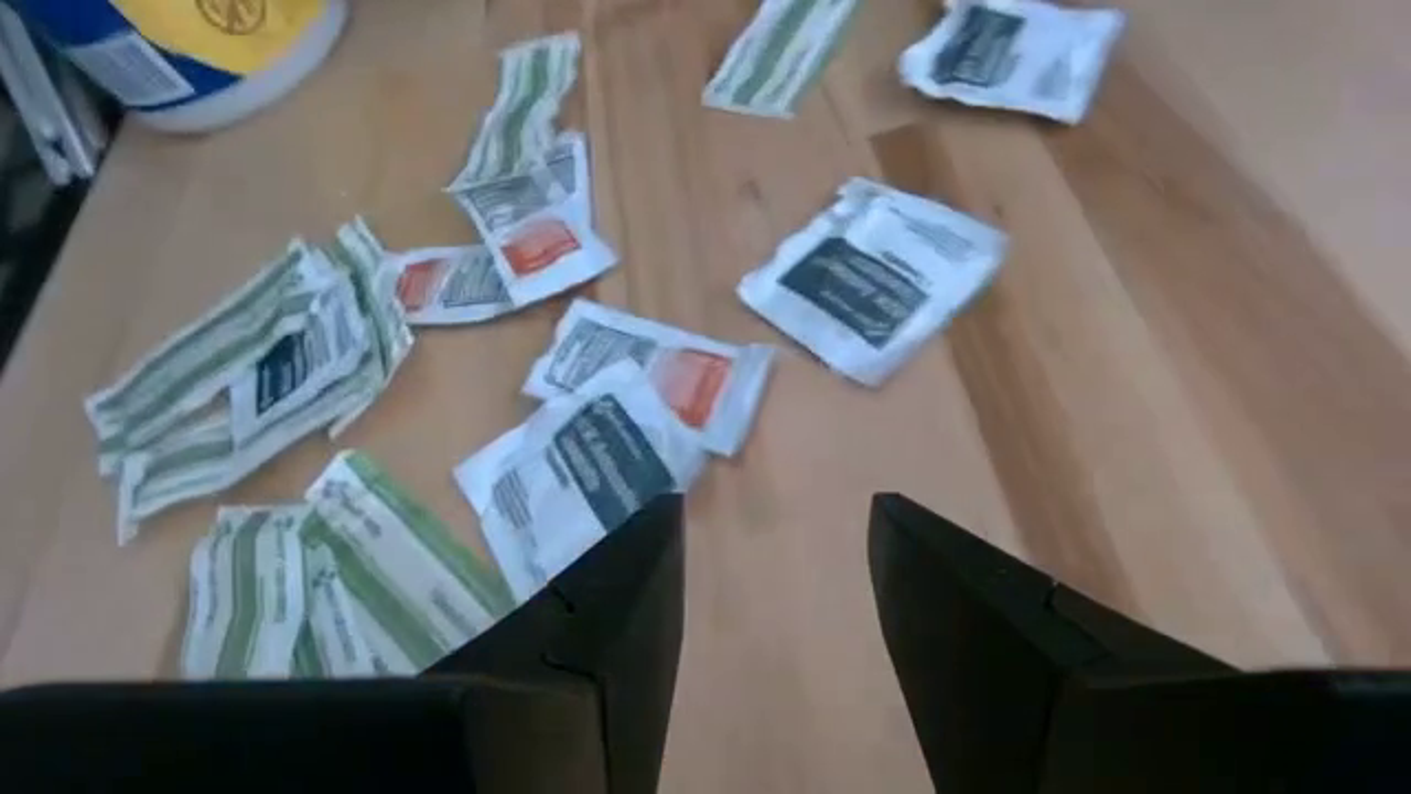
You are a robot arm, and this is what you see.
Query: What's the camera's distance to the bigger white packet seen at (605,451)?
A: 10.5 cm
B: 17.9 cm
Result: B
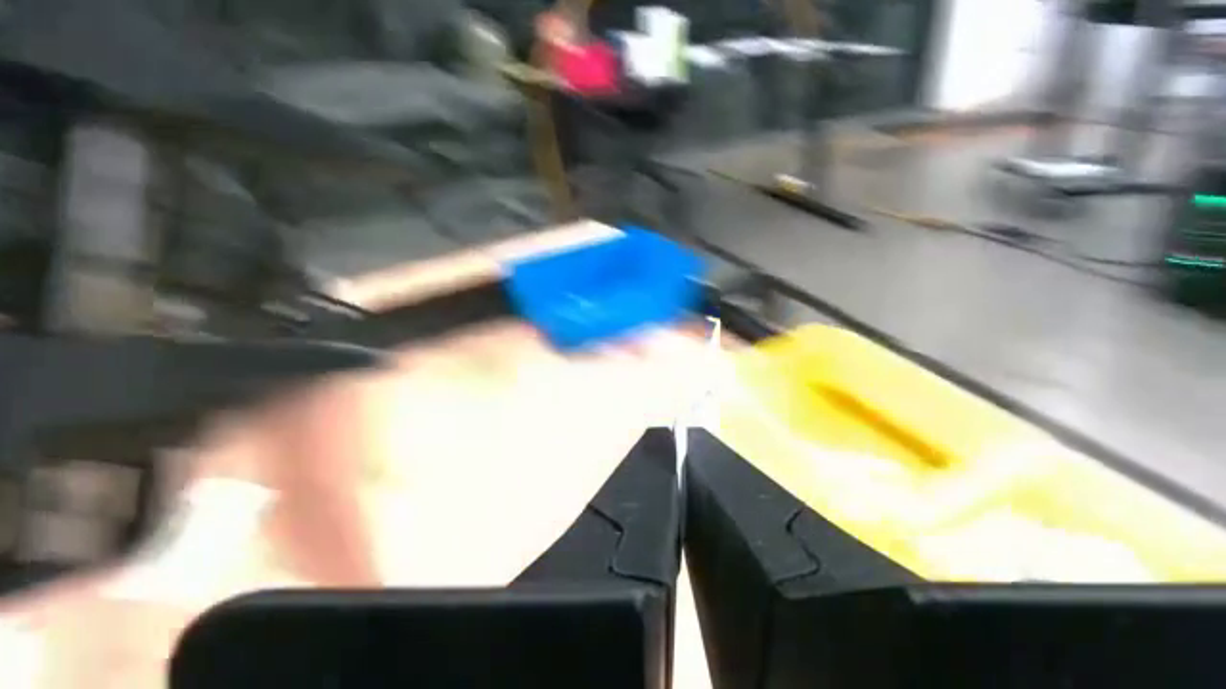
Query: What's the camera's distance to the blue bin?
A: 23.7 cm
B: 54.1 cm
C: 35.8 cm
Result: B
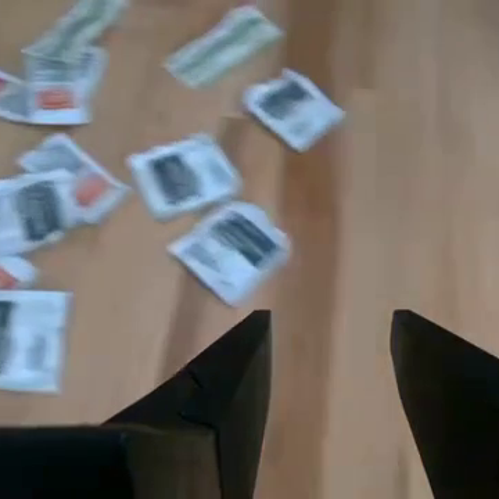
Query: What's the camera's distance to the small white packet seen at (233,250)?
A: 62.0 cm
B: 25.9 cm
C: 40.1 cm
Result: B
